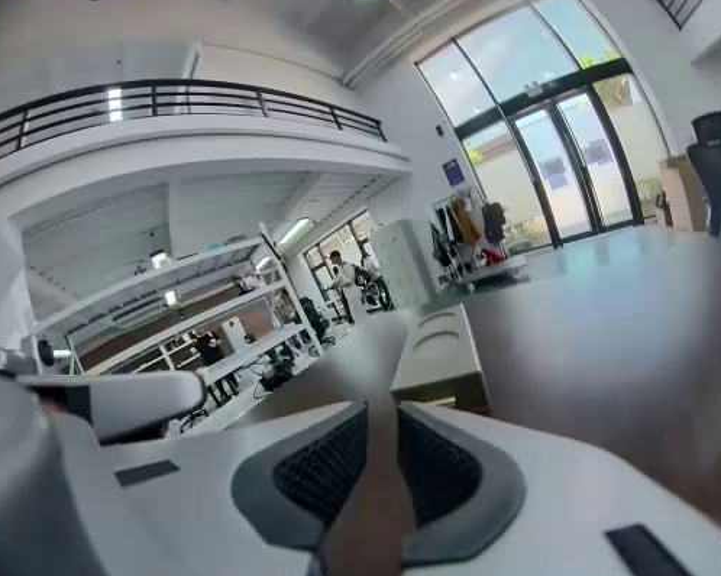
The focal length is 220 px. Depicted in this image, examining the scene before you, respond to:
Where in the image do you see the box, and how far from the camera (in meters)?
(439, 343), 0.333 meters

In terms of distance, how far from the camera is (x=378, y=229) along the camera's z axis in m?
5.047

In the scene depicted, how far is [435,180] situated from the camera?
3861 mm

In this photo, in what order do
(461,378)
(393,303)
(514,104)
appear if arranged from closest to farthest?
1. (461,378)
2. (514,104)
3. (393,303)

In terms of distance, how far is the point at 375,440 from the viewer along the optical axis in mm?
286

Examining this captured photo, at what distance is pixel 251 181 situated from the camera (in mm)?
2686

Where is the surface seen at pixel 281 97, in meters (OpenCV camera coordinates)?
(-1.225, -2.798, 2.596)

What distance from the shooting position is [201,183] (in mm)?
2162

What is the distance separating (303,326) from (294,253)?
5.163m

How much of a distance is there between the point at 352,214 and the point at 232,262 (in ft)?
12.567

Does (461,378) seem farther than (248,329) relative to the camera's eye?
No

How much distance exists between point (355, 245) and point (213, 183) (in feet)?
13.493

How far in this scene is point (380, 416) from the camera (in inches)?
13.31

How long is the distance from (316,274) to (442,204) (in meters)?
4.125

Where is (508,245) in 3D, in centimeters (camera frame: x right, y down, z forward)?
(292.0, -86.8, 373.1)

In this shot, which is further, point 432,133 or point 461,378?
point 432,133

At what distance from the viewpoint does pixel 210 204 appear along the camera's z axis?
2.639 m

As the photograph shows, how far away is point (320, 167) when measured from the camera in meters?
2.608
